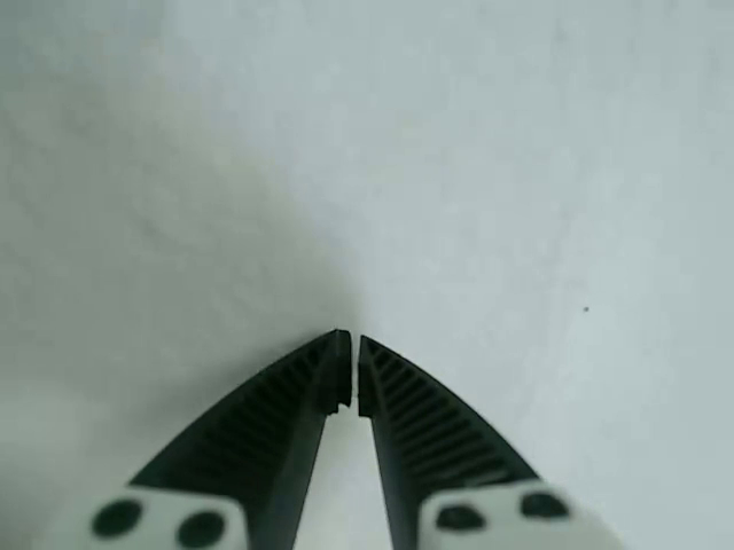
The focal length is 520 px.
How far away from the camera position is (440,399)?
102mm

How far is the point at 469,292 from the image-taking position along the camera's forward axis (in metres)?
0.127

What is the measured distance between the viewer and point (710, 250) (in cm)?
13.7

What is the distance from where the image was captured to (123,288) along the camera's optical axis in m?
0.115

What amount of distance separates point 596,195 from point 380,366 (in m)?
0.069

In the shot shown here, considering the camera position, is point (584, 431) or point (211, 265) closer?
point (211, 265)

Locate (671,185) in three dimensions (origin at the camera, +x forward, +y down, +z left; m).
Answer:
(0.132, -0.023, -0.075)

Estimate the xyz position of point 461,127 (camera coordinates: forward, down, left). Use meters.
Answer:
(0.122, -0.035, -0.019)

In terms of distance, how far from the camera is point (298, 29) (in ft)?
0.372

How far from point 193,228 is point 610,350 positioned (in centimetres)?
10.8

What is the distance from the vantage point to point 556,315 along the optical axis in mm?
132

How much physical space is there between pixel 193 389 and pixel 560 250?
95 mm

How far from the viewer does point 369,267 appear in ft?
0.403

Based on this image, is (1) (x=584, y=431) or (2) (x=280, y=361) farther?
(1) (x=584, y=431)

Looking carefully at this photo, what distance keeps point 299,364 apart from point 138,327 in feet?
0.123

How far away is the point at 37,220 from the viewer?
0.110 metres

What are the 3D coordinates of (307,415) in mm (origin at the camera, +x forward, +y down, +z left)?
(102, 28, 14)

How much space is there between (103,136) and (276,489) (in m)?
0.081

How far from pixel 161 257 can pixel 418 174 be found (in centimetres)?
6.1

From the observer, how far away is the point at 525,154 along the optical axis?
12.5 centimetres
